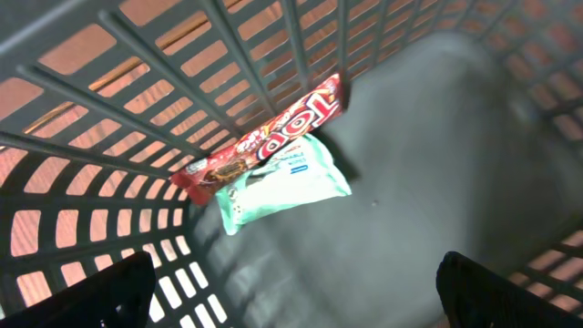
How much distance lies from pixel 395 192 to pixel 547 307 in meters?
0.234

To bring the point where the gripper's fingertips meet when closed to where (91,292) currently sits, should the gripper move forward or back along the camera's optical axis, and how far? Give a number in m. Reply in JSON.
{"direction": "back", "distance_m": 0.027}

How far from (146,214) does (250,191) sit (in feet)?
0.291

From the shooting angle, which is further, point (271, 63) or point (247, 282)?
point (247, 282)

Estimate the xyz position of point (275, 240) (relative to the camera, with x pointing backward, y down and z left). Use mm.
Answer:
(-298, 76, 19)

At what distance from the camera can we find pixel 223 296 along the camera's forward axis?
0.287m

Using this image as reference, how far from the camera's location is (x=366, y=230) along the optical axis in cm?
28.9

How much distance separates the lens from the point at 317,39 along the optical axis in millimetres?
196

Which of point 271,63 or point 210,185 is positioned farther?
point 210,185

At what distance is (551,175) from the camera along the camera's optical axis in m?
0.274

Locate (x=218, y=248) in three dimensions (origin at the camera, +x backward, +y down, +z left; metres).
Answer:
(-0.302, 0.085, 0.078)

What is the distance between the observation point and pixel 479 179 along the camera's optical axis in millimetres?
282

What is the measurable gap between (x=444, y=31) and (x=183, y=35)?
0.864 feet

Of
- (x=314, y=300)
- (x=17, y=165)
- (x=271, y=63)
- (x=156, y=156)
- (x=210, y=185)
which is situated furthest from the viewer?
(x=314, y=300)

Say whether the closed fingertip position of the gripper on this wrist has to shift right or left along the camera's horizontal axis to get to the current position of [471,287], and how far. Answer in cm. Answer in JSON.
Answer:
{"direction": "right", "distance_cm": 4.7}

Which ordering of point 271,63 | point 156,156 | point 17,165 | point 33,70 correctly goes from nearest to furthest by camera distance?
1. point 33,70
2. point 17,165
3. point 271,63
4. point 156,156

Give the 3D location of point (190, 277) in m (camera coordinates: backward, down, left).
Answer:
(-0.265, 0.101, 0.093)

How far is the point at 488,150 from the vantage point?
28.4 centimetres

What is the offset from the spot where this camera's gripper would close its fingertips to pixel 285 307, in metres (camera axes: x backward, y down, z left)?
(-0.193, 0.106, 0.007)

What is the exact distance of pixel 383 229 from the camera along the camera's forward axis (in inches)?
11.30

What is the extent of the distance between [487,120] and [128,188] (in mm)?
325

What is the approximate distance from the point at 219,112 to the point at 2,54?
0.390 feet

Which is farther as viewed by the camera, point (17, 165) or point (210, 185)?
point (210, 185)

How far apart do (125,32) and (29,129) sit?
0.213 feet

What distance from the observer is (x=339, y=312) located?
0.282 meters

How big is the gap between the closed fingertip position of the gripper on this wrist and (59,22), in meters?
0.115

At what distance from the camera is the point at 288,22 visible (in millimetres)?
165
